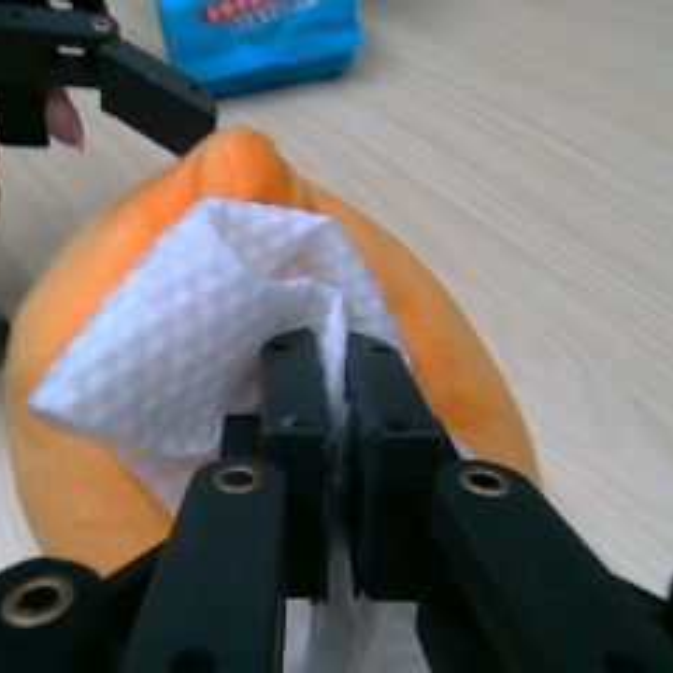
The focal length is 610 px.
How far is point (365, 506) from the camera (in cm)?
7.5
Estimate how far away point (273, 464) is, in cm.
7.4
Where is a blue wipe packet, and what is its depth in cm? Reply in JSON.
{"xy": [248, 46], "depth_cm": 34.3}
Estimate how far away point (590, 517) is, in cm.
19.0
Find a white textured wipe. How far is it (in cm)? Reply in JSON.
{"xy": [175, 357], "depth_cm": 9.1}
